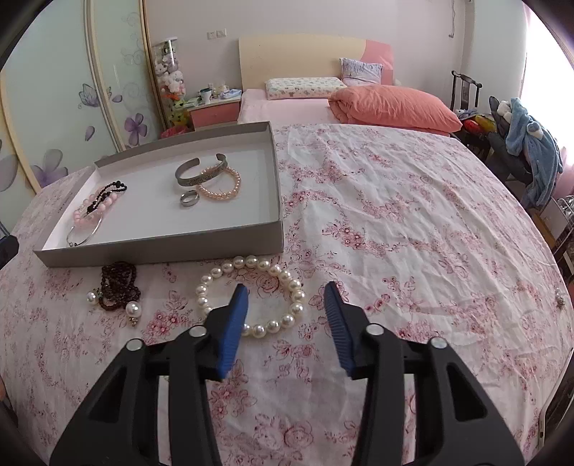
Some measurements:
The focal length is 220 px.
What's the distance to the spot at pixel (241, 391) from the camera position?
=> 10.3 centimetres.
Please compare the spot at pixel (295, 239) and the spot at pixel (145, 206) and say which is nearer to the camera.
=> The spot at pixel (295, 239).
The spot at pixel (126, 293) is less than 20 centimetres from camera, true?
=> Yep.
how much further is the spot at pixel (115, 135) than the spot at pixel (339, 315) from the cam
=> 101.3 centimetres.
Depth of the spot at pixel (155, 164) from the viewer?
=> 28.1 centimetres.
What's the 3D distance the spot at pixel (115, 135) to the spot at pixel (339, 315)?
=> 175.3 centimetres.
